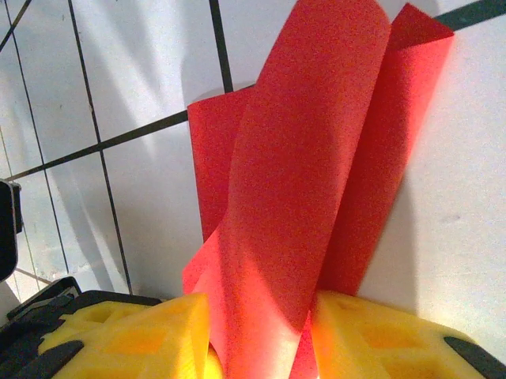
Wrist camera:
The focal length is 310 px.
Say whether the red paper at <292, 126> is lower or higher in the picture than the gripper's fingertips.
higher
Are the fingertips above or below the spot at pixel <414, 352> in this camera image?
above
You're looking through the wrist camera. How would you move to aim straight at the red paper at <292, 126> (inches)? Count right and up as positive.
+0.3, +2.0
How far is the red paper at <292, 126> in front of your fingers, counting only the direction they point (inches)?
0.5
